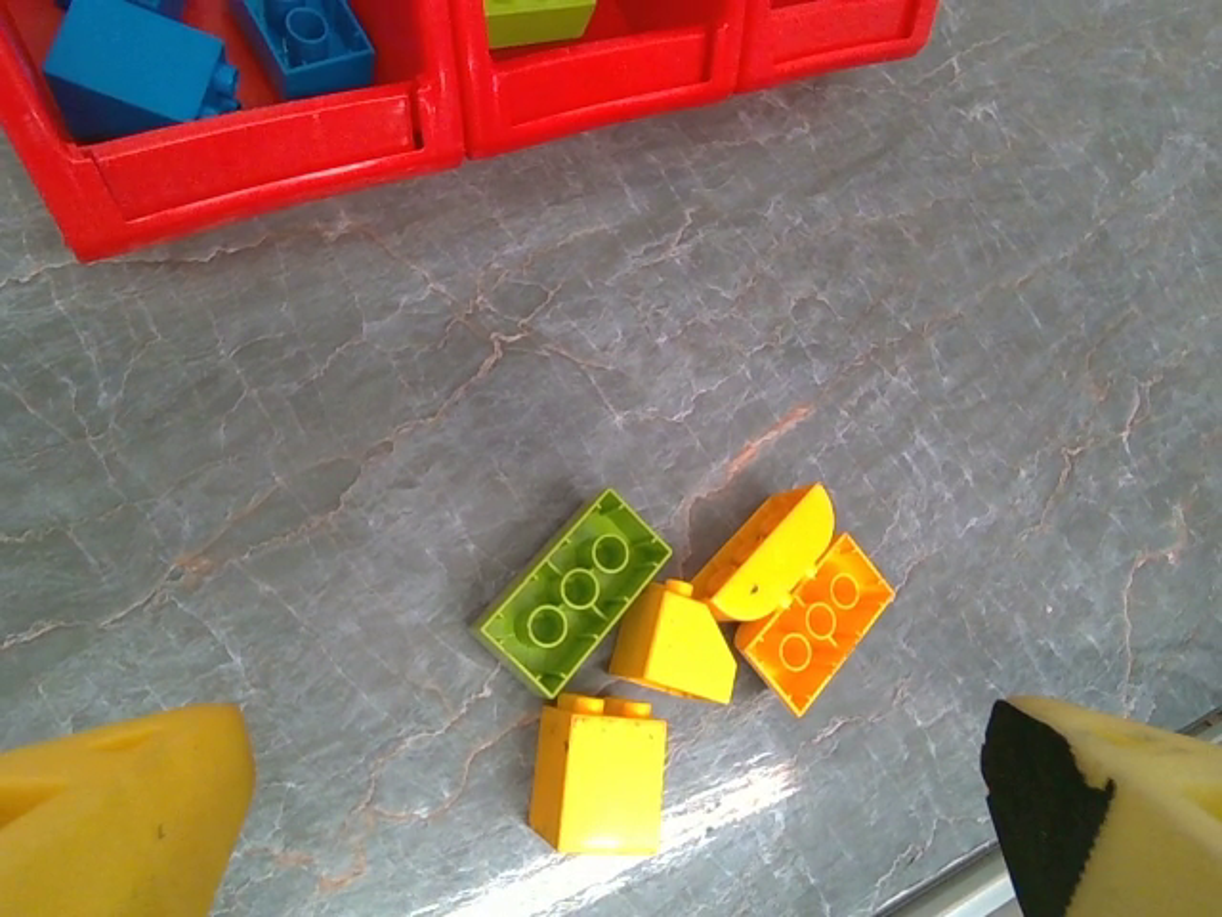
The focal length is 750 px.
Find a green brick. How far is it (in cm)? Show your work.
Pixel: (545, 625)
Endpoints: (511, 664), (641, 522)
Apparent span = sqrt((641 - 511)**2 + (664 - 522)**2) = 193 px
Real span ~ 6.3 cm
Depth = focal length * real span / apparent span = 750 * 6.3 / 193 = 24.5 cm
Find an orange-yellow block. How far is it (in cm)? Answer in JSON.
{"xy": [795, 648], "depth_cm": 27.1}
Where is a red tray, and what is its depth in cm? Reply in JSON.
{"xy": [795, 39], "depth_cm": 30.2}
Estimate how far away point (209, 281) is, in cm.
24.1
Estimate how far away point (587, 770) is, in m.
0.22
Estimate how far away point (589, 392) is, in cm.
28.2
